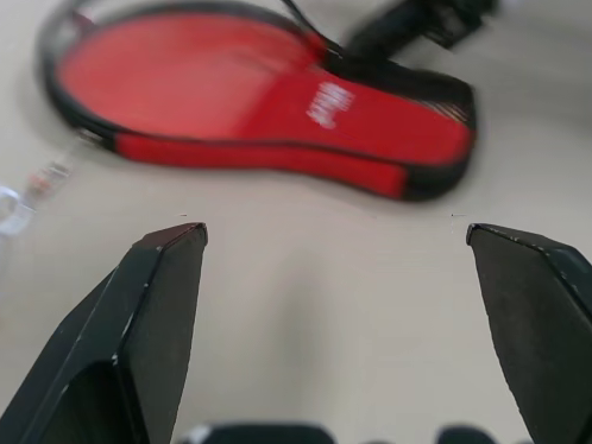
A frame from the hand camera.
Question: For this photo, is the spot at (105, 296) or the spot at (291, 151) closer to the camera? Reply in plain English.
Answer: Checking the spot at (105, 296) against the spot at (291, 151), the one with less depth is the spot at (105, 296).

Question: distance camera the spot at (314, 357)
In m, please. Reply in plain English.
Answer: The camera is separated from the spot at (314, 357) by 0.188 metres.

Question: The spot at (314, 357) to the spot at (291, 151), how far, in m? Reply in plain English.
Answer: Taking depth into account, the spot at (314, 357) and the spot at (291, 151) are 0.104 metres apart.

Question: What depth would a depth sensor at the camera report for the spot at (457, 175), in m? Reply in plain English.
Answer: The estimated depth of the spot at (457, 175) from the camera is 0.239 metres.

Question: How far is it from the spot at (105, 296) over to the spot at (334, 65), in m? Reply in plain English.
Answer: The actual distance between the spot at (105, 296) and the spot at (334, 65) is close to 0.249 metres.

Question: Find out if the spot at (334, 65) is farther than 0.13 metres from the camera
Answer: Yes

